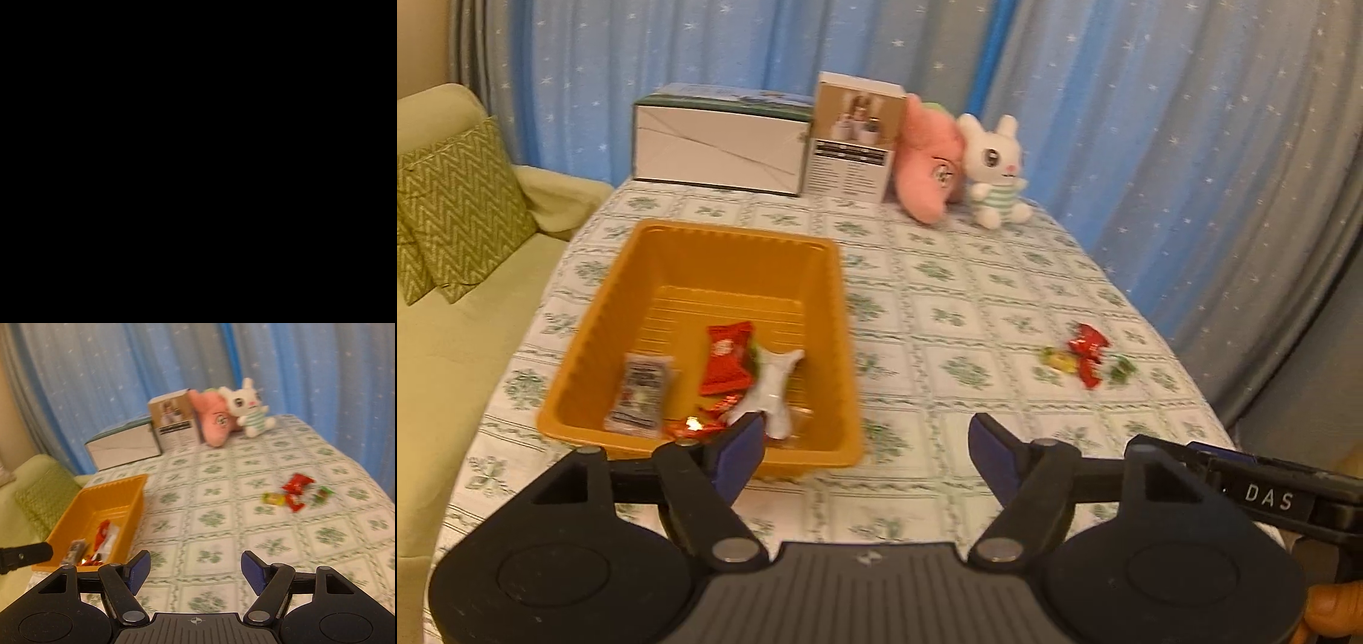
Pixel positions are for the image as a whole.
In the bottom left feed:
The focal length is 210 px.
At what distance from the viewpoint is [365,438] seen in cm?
72.2

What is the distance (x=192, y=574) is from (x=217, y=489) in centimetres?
21.3

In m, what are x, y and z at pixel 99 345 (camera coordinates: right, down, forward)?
(-0.484, -0.706, 0.827)

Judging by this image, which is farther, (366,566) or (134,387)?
(134,387)

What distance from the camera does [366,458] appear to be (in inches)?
30.67

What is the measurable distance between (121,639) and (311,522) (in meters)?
0.354

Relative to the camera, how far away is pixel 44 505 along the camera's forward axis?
1.053m

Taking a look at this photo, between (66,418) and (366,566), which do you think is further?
(66,418)

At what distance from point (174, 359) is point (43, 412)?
3.397 ft

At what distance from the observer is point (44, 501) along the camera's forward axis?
1.056 m

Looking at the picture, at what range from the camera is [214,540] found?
1.153ft

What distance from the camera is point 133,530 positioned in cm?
40.5

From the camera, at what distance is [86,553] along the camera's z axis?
0.395m

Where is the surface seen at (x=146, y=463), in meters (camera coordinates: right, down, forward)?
(-0.168, -0.069, 0.698)

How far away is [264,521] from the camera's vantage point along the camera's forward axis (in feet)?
1.172

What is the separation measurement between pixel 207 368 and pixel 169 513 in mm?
614

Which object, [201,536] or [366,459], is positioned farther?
[366,459]

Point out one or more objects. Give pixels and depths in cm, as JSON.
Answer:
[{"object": "yellow candy", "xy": [273, 499], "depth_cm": 38.8}]
